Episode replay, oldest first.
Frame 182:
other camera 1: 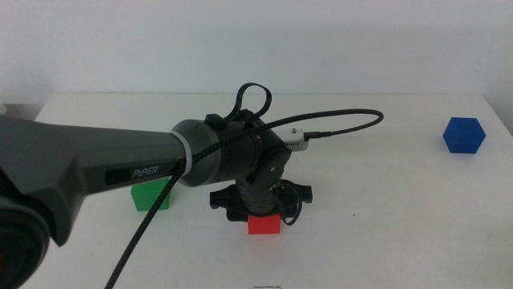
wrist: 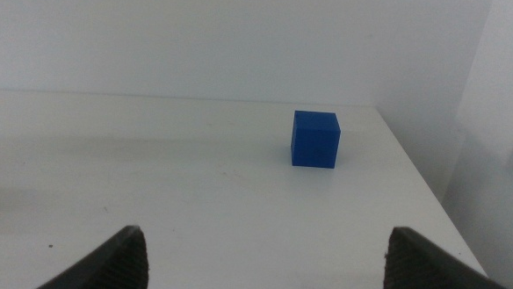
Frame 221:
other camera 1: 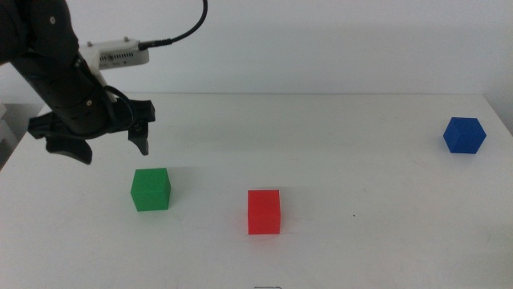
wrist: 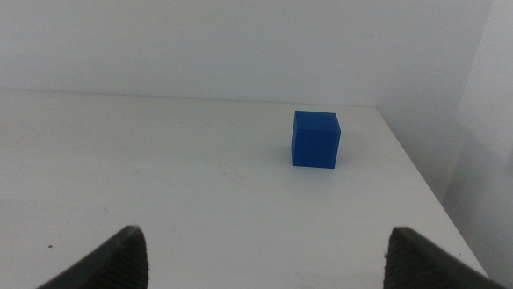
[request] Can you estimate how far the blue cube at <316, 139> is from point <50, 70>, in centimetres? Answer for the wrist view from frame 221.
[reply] 44.8
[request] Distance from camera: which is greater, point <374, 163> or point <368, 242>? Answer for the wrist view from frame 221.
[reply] point <374, 163>
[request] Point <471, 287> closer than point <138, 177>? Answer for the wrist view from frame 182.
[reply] Yes
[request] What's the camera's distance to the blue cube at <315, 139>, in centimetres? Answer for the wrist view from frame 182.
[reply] 45.4
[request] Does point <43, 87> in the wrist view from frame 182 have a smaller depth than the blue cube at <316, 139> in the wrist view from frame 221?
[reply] No
